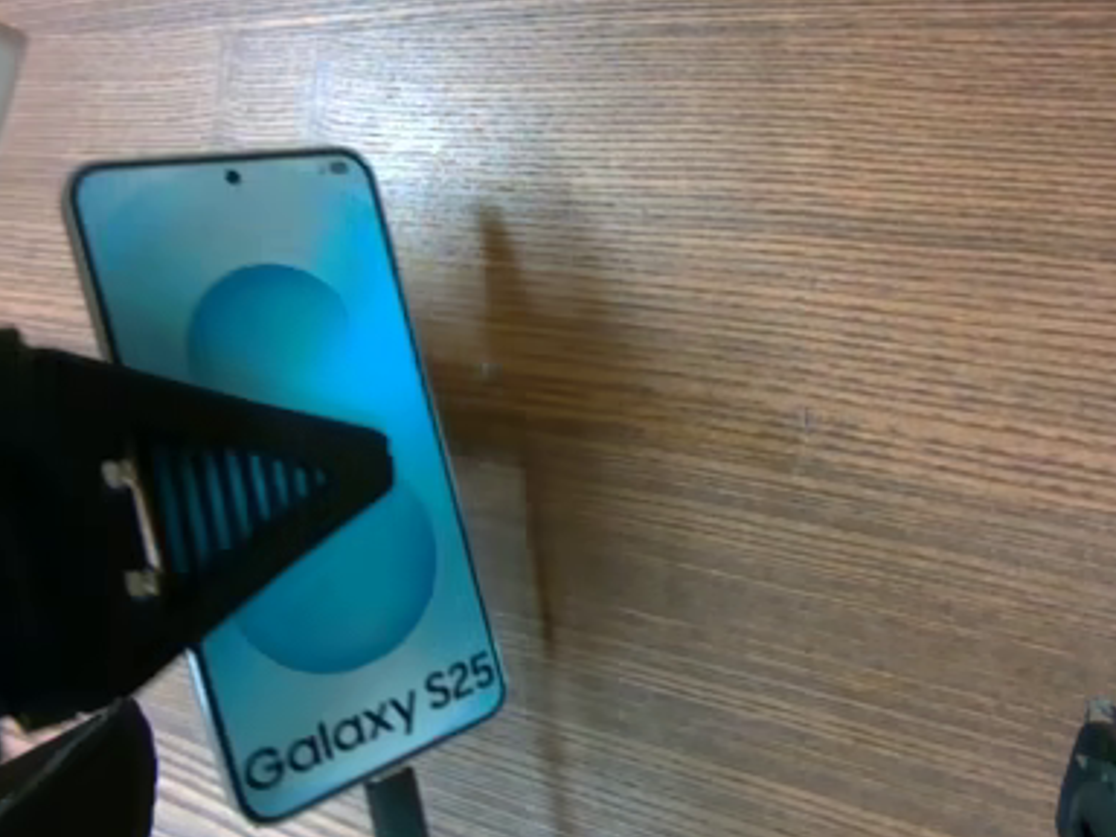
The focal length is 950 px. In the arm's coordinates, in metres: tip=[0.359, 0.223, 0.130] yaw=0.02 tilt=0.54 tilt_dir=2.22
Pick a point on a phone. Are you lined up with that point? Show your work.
Phone: at (233, 248)
Going straight down, the gripper lands at: (807, 566)
Offset right in the picture ≈ -0.110 m
Offset up in the picture ≈ 0.070 m
Picture right, in the arm's axes = (cos(yaw), sin(yaw)) = (cos(0.02), sin(0.02)) = (1.000, 0.020)
Picture up, in the arm's axes = (-sin(yaw), cos(yaw)) = (-0.020, 1.000)
Move = offset right × picture right + offset up × picture up = -0.110 × (1.000, 0.020) + 0.070 × (-0.020, 1.000) = (-0.111, 0.068) m
New position = tip + move = (0.359, 0.223) + (-0.111, 0.068) = (0.248, 0.291) m
Length of the move = √((-0.111)² + 0.068²) = 0.130 m
Lined up (within 0.02 m)? 0.130 ≥ 0.02, so no
